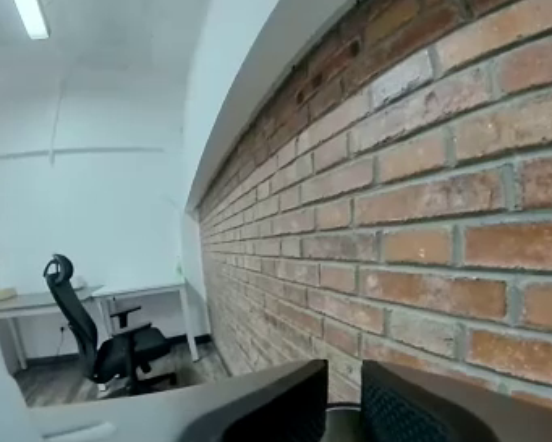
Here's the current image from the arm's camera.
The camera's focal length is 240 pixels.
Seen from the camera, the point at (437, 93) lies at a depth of 23.2 cm.
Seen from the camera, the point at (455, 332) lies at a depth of 20.7 cm.
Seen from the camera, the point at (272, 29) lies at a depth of 40.1 cm.
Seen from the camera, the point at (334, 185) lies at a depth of 42.7 cm.
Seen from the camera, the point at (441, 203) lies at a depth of 23.3 cm.
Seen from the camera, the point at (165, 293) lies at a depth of 229.9 cm.
